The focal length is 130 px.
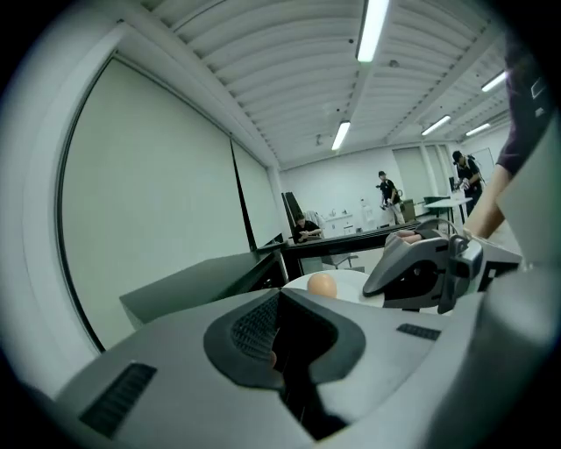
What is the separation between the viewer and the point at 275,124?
245.3 centimetres

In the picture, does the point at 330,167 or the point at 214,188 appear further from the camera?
the point at 330,167

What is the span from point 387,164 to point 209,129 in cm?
585.1

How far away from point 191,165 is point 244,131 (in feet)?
4.686

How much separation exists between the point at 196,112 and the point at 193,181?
97.4cm

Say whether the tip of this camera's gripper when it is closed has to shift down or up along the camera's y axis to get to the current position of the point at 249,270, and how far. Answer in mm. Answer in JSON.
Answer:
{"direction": "down", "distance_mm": 49}

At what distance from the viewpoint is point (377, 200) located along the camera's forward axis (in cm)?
418.3

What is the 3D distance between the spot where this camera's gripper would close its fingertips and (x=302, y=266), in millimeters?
314

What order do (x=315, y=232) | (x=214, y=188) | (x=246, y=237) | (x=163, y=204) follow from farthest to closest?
1. (x=315, y=232)
2. (x=246, y=237)
3. (x=214, y=188)
4. (x=163, y=204)

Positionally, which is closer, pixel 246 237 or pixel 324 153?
pixel 246 237

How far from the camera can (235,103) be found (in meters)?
1.560

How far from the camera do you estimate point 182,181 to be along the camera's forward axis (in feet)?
3.049

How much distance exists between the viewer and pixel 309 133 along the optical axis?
3073 millimetres

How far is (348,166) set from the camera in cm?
439.1

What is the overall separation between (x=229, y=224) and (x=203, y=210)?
411mm

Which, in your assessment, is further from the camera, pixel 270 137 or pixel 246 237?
pixel 270 137

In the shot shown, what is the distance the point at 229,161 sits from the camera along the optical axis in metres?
1.770

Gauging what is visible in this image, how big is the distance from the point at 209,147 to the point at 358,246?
1.776 meters

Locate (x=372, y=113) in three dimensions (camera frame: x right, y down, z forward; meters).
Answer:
(2.303, -2.767, 2.344)

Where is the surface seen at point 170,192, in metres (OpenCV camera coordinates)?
(-0.811, -0.228, 0.799)

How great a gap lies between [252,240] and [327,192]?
364.4cm

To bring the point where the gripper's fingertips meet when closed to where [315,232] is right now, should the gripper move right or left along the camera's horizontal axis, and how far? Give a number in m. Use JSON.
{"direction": "right", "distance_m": 0.676}

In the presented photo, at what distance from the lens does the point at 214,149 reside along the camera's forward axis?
1.447m

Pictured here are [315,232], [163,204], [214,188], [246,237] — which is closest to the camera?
[163,204]

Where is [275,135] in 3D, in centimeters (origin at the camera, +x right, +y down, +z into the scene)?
(-11.5, -212.2, 284.6)

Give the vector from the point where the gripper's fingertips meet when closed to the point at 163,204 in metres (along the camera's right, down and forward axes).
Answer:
(-0.809, -0.181, 0.618)

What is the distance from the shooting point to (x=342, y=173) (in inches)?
175.00
